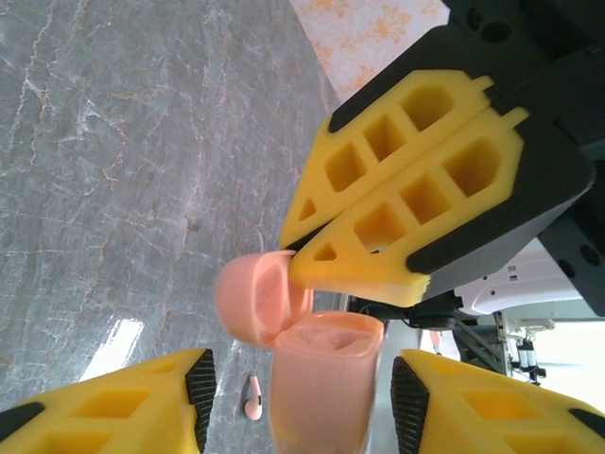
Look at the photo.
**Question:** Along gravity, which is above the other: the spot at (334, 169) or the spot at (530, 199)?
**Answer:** spot at (530, 199)

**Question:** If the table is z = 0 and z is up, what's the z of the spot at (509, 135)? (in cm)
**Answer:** 20.9

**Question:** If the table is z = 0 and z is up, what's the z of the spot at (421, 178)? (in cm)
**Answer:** 19.0

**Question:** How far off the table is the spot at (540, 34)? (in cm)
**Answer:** 21.8

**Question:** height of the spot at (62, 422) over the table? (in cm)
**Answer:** 14.2

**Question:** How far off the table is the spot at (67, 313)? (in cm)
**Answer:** 0.0

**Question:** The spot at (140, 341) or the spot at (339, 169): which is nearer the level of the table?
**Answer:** spot at (140, 341)

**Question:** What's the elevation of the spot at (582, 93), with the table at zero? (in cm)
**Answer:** 22.2

